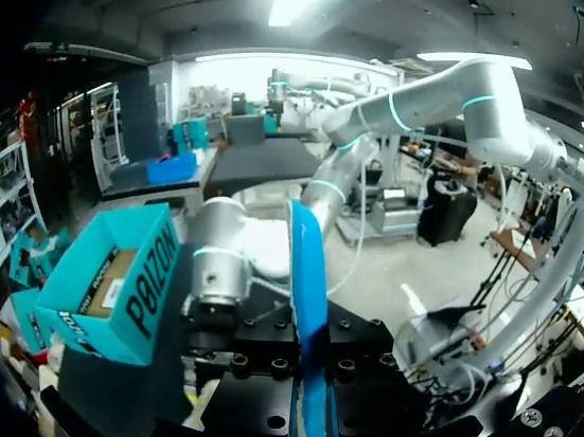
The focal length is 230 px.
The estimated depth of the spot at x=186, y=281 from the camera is 52 cm.
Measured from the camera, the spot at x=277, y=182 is 126 cm away.
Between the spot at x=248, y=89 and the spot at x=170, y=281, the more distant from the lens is the spot at x=248, y=89.
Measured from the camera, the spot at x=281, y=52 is 383 cm away.
